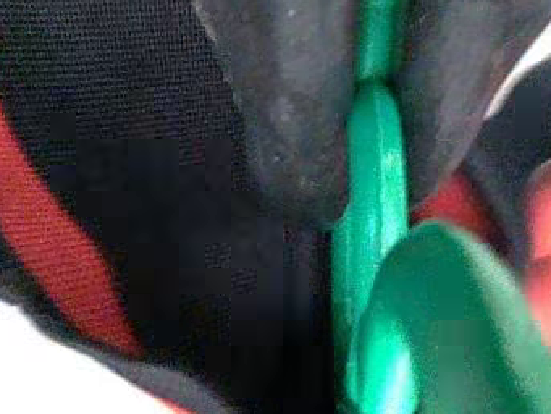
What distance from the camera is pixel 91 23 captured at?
9.6 centimetres

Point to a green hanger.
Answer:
(374, 41)

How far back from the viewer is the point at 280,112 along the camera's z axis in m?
0.07

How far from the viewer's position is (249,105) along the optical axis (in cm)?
6.7

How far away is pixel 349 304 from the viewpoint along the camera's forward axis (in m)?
0.08

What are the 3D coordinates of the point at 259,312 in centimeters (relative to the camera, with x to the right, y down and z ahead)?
(-0.2, 1.7, 10.2)

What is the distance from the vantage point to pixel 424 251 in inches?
2.07

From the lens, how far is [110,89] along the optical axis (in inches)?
3.82

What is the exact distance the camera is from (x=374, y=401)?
75mm

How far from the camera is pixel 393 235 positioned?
0.07 meters

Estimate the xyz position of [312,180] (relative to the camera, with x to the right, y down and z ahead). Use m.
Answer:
(0.004, -0.003, 0.073)
